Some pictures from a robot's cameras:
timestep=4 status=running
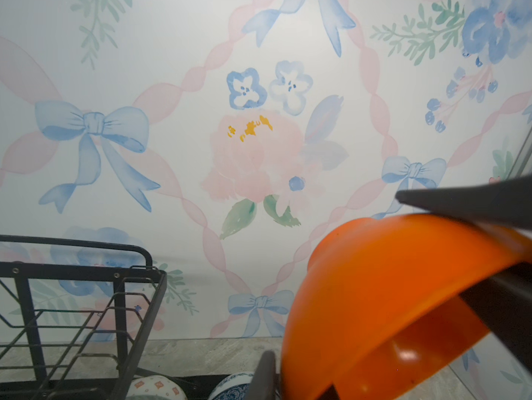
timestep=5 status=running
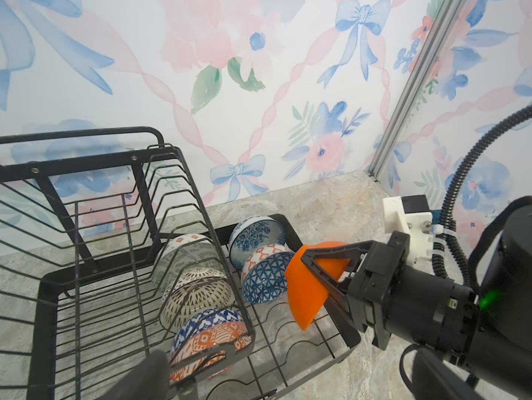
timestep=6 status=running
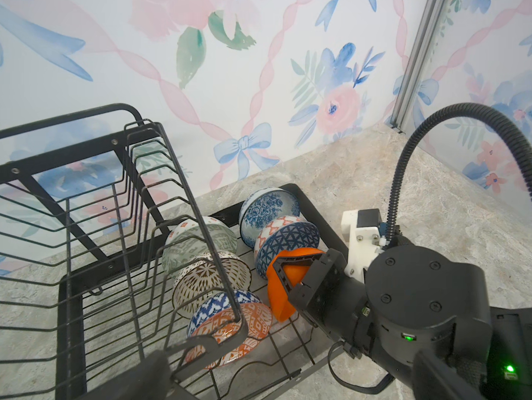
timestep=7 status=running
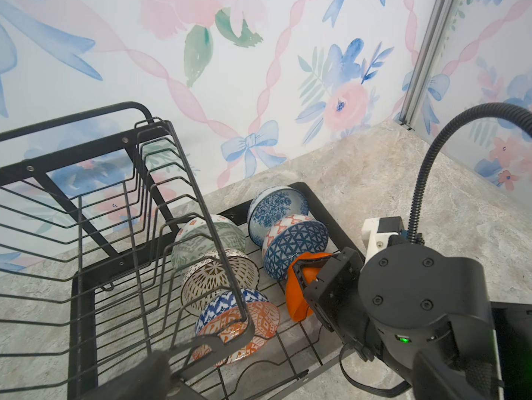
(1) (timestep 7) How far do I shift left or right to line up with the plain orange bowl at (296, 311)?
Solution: 1cm right, approximately.
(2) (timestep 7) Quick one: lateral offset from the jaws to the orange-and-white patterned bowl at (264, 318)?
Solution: Just about 3cm left.
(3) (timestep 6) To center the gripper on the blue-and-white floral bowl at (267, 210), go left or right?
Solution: From what I can see, left.
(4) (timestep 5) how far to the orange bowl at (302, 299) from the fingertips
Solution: 19cm in a straight line.
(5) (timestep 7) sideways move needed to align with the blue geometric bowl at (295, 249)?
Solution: That's 1cm right.
